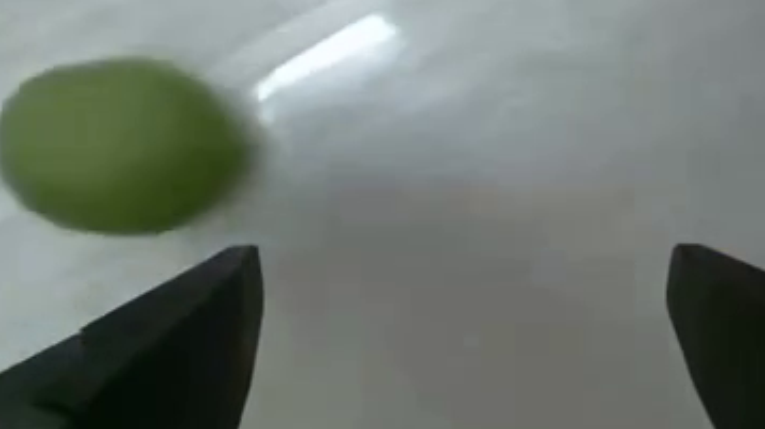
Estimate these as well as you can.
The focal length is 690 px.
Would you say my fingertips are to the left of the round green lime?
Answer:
No.
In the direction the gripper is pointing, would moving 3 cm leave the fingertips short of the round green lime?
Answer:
Yes.
